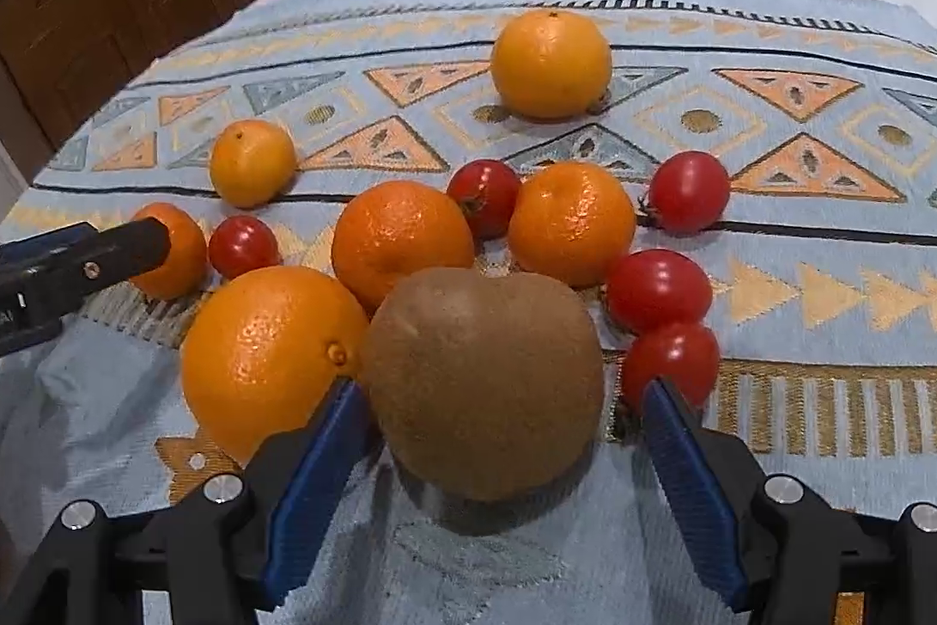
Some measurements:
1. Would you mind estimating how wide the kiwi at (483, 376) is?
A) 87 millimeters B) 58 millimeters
B
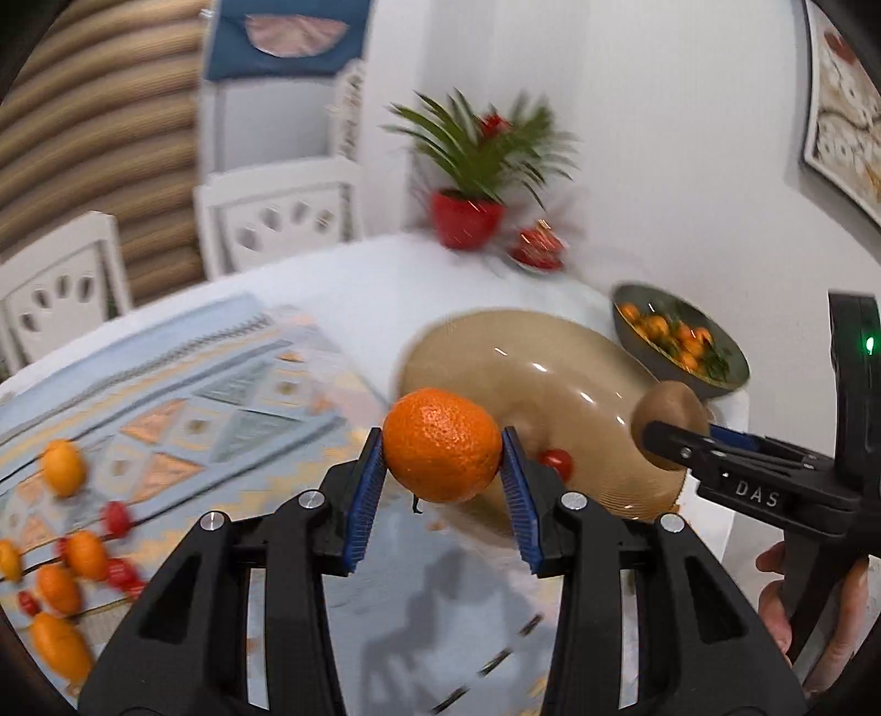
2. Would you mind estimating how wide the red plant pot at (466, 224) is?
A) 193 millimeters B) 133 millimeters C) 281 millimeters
B
